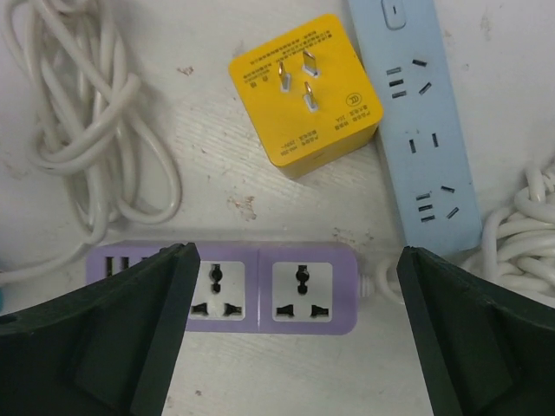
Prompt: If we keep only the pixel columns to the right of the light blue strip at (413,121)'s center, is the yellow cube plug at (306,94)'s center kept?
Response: No

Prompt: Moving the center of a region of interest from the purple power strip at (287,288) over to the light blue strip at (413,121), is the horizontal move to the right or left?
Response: Right

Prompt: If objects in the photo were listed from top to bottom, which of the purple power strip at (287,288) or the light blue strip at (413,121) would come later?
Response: The purple power strip

